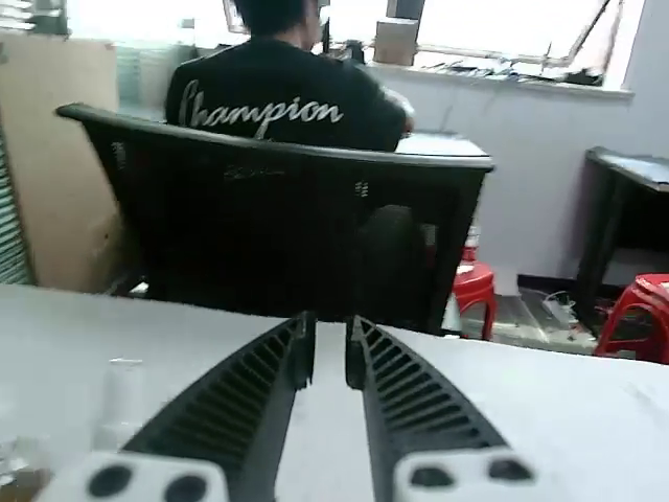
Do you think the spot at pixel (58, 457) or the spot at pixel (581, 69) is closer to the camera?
The spot at pixel (58, 457)
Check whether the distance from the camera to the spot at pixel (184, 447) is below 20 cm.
Yes
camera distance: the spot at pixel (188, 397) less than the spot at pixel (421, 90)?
Yes
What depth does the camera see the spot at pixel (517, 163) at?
Approx. 205 cm
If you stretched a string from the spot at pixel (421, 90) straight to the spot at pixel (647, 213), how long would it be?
Approx. 105 cm
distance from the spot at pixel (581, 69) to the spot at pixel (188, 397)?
Approx. 237 cm
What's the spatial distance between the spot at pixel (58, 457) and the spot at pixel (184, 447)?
Approx. 33 cm
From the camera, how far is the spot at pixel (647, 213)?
Approx. 191 cm
